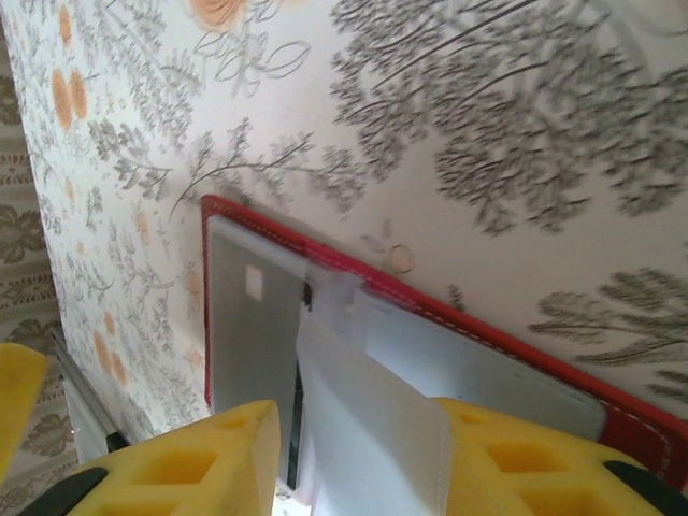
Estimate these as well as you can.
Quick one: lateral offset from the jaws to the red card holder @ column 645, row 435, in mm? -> right 52 mm
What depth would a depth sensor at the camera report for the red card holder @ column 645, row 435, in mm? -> 74 mm
